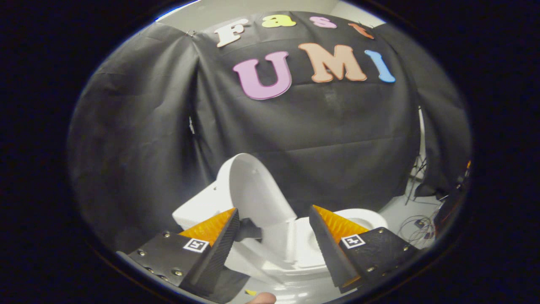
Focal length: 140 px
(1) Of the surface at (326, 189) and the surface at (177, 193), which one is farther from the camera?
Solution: the surface at (326, 189)
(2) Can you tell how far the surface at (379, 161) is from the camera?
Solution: 646 mm
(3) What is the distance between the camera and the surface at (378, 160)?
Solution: 647 mm
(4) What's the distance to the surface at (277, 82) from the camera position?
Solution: 640 mm
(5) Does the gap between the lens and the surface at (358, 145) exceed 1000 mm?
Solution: nope
